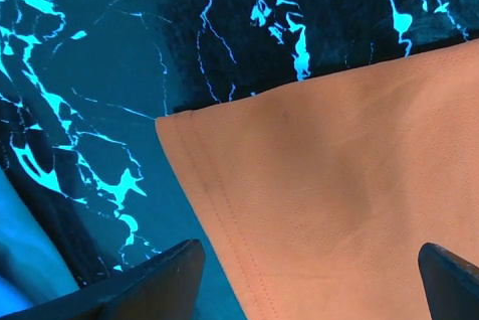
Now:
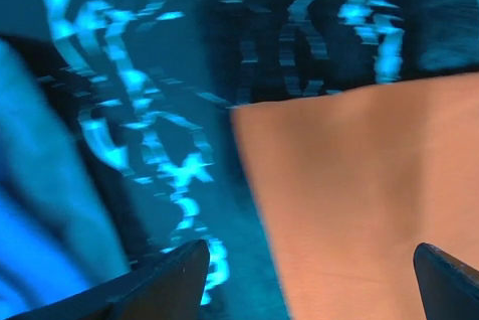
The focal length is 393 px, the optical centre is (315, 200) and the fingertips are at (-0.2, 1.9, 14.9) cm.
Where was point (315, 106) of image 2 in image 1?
[237, 109]
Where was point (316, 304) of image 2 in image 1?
[270, 306]
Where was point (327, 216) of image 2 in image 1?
[267, 218]
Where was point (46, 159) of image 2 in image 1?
out of view
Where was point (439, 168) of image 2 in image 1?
[370, 158]
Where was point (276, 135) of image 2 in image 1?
[203, 142]
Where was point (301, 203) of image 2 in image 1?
[239, 207]
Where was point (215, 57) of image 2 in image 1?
[128, 73]
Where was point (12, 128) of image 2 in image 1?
out of view
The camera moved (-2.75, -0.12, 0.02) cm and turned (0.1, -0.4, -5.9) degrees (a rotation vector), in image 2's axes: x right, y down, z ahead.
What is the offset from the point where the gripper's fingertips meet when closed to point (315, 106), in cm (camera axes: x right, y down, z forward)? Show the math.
Match in image 1: (237, 109)
Lens distortion: small
Corrected for the turn = (237, 109) rotated by (-0.1, 0.4, 5.9) degrees = (250, 102)
Disparity in x = 250 - 315 = -65 px
Pixels from centre = 250 - 315 = -65 px
Depth = (focal length · move right - pixels from centre · move ahead) / disparity = (393 · (-2.75) - (-65) · 0.02) / (-65) = (-1080.75 - (-1.3)) / (-65) = -1079.45 / (-65) = 16.6 cm
Right of the camera = (x - centre x) · depth / focal length = (315 - 315) · 16.6 / 393 = 0.0 cm
Down from the camera = (y - centre y) · depth / focal length = (106 - 200) · 16.6 / 393 = -4.0 cm
From the fingertips = (right, down, depth) - fingertips = (0.0, -4.0, 16.6) - (-0.2, 1.9, 14.9) = (0.2, -5.9, 1.7) cm
Would the fingertips close on that exact spot? no
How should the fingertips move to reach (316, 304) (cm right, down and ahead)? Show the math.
Match in image 1: (270, 306)
Lens distortion: small
Corrected for the turn = (270, 306) rotated by (-0.1, 0.4, 5.9) degrees = (262, 302)
Disparity in x = 262 - 316 = -54 px
Pixels from centre = 262 - 315 = -53 px
Depth = (focal length · move right - pixels from centre · move ahead) / disparity = (393 · (-2.75) - (-53) · 0.02) / (-54) = (-1080.75 - (-1.06)) / (-54) = -1079.69 / (-54) = 20.0 cm
Right of the camera = (x - centre x) · depth / focal length = (316 - 315) · 20.0 / 393 = 0.1 cm
Down from the camera = (y - centre y) · depth / focal length = (304 - 200) · 20.0 / 393 = 5.3 cm
From the fingertips = (right, down, depth) - fingertips = (0.1, 5.3, 20.0) - (-0.2, 1.9, 14.9) = (0.3, 3.4, 5.1) cm
Would the fingertips close on that exact spot? no
